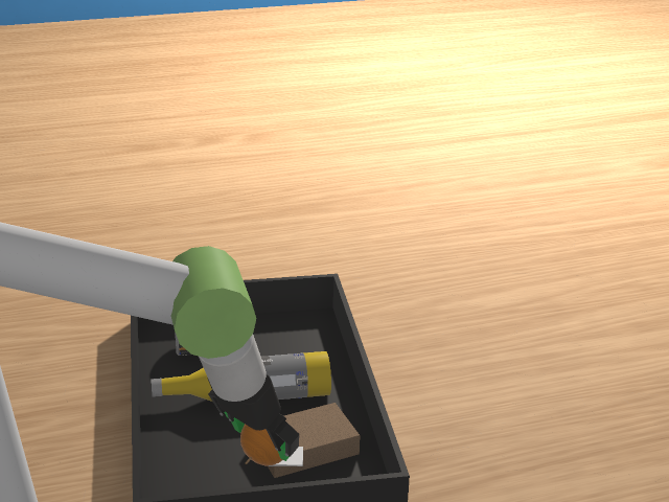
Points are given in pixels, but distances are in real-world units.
- the spot at pixel (289, 247) to the spot at pixel (207, 424) straight line: 64 cm
- the spot at pixel (168, 317) z-depth: 107 cm
- distance from camera to the spot at pixel (289, 247): 231 cm
- the spot at pixel (384, 492) observed depth: 156 cm
